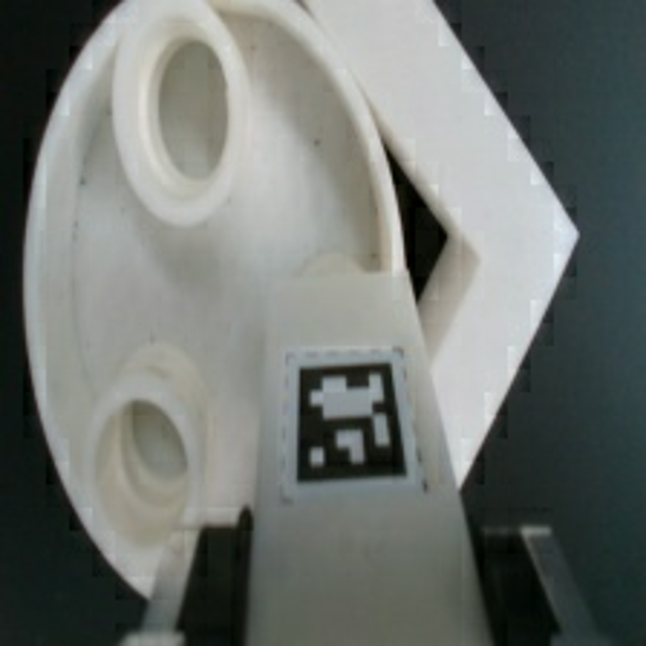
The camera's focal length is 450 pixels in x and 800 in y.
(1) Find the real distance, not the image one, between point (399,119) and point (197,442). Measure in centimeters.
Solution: The estimated distance from point (197,442) to point (399,119) is 7.7 centimeters.
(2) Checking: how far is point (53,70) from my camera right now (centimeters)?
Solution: Point (53,70) lies at roughly 14.2 centimeters from the camera.
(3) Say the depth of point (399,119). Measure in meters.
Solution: The distance from the camera to point (399,119) is 0.119 meters.
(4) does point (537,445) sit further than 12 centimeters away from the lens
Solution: Yes.
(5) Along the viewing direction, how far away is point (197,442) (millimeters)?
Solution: The z-distance from the camera to point (197,442) is 134 millimeters.
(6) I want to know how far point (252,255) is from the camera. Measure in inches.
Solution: The distance between the lens and point (252,255) is 5.6 inches.
